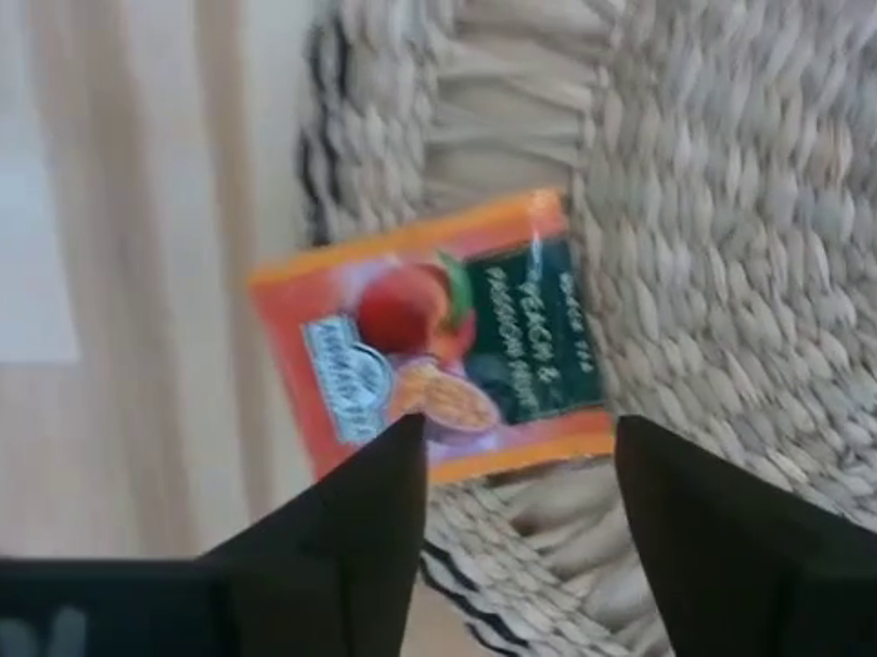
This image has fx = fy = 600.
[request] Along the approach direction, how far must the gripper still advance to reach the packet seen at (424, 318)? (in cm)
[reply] 3.7 centimeters
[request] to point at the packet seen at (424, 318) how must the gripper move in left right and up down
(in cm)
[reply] left: 2.1 centimeters; up: 1.0 centimeters
